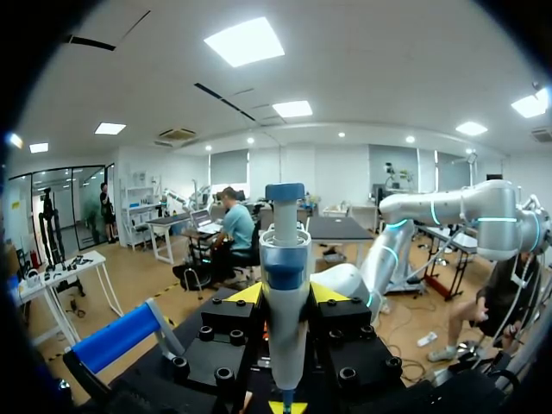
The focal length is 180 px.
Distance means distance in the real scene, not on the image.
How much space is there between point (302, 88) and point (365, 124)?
5.803 feet

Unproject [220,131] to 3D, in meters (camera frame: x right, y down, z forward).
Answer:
(-1.509, -1.978, 3.796)

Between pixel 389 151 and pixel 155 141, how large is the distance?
21.104 ft

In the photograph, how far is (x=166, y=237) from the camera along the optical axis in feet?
8.790

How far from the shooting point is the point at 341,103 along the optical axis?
2.490m

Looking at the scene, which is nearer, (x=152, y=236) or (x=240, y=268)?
(x=240, y=268)

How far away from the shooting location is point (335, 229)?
209.4cm

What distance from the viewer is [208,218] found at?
2.385 meters

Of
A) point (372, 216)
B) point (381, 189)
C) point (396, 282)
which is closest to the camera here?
point (396, 282)

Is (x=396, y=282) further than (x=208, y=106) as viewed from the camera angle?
No

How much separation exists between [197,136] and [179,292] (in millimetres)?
3669

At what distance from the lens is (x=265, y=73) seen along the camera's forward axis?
1679mm

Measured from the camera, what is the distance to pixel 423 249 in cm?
311.4

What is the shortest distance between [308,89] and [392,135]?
9.051ft

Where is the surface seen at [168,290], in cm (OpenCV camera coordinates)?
(-154.8, 99.4, 194.4)

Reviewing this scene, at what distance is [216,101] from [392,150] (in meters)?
4.838

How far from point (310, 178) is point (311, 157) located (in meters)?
0.631

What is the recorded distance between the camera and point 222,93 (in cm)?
205.0

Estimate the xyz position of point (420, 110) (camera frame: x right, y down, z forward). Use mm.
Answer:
(2280, -1765, 2060)

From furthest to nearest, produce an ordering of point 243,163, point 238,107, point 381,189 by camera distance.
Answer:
1. point 243,163
2. point 381,189
3. point 238,107

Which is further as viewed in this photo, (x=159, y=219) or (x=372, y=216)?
(x=372, y=216)

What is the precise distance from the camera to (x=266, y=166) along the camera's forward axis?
5.356 meters

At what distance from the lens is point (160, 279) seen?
219.5 centimetres
